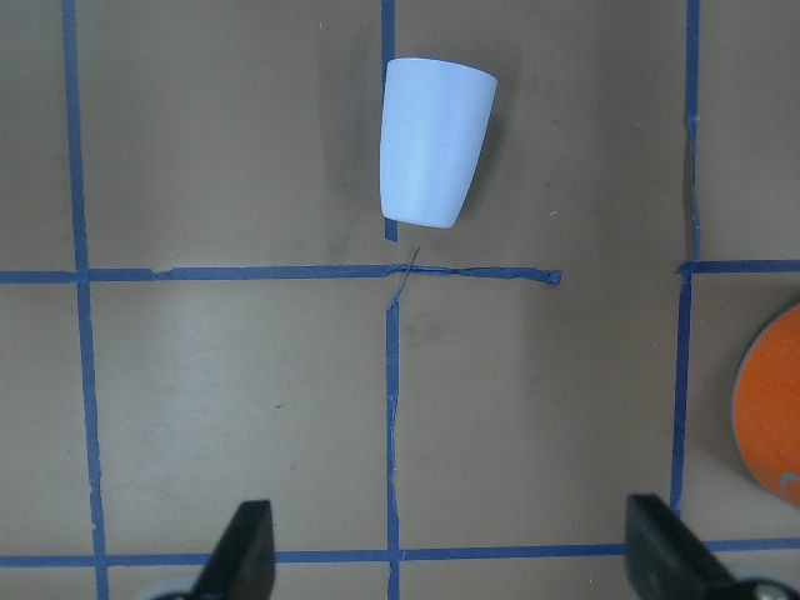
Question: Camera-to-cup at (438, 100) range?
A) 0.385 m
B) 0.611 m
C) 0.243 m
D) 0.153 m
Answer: A) 0.385 m

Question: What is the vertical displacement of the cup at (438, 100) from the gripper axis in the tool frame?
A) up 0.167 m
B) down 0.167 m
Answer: A) up 0.167 m

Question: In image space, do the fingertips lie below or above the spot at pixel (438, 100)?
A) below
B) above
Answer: A) below

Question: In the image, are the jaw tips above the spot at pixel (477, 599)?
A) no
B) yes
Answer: B) yes

